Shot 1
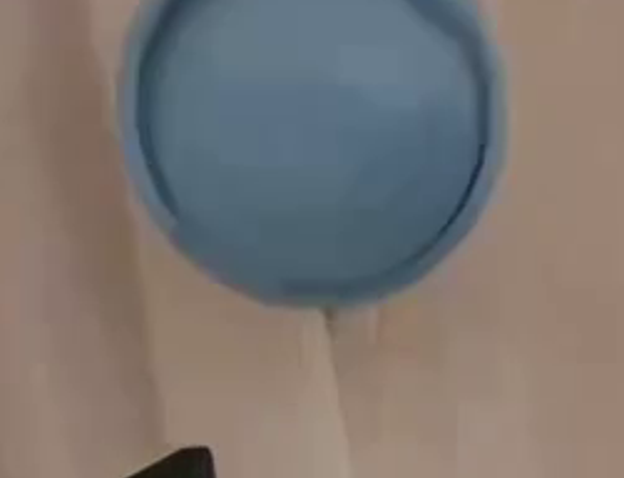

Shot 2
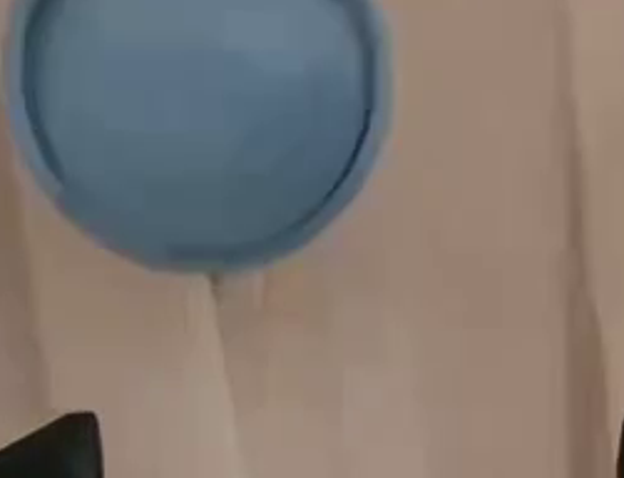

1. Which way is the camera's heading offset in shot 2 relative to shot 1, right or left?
right
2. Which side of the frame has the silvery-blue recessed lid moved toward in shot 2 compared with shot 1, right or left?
left
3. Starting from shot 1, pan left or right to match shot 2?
right
